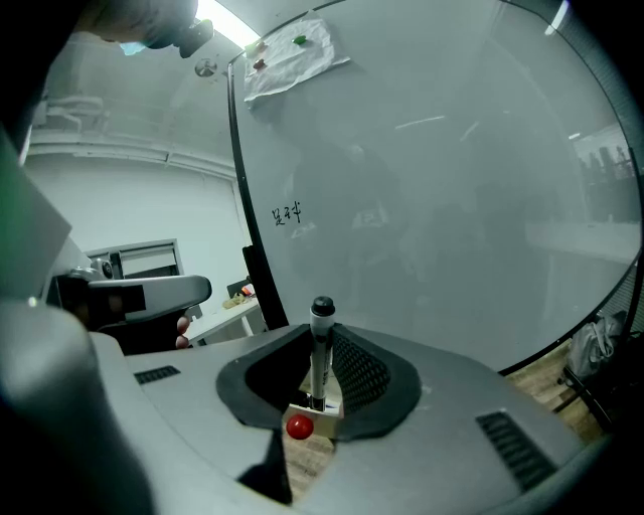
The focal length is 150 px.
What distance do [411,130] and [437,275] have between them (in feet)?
0.577

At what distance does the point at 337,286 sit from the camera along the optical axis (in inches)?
7.85

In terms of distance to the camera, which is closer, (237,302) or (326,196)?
(326,196)

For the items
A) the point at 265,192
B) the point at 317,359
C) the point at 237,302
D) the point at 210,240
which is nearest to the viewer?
the point at 317,359

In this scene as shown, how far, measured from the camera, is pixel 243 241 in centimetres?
241.1

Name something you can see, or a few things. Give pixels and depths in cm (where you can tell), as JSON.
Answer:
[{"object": "whiteboard marker", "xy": [320, 325], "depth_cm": 10.0}, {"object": "small tray", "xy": [329, 409]}, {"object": "red round knob", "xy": [299, 427]}]

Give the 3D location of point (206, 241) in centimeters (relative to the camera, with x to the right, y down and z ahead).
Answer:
(-167.0, -18.1, 188.1)

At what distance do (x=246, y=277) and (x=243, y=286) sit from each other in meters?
0.263

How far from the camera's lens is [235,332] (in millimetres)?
1706

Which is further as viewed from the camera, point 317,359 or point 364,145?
point 364,145

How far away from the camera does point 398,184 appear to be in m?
0.154

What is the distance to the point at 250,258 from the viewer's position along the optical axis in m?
0.236

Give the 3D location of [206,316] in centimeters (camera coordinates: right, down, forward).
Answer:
(-134.1, 71.7, 144.0)

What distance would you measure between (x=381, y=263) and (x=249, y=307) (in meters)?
1.772

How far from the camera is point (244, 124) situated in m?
0.213

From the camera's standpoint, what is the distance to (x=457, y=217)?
137mm

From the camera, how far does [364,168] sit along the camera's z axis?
0.164 metres

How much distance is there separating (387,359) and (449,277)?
15.0 cm
